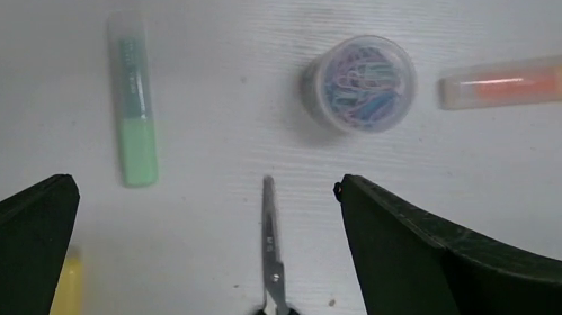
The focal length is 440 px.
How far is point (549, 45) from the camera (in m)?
0.312
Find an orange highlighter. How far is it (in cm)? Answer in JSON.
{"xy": [543, 79], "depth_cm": 29.8}
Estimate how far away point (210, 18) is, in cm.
30.6
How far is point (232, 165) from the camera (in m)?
0.310
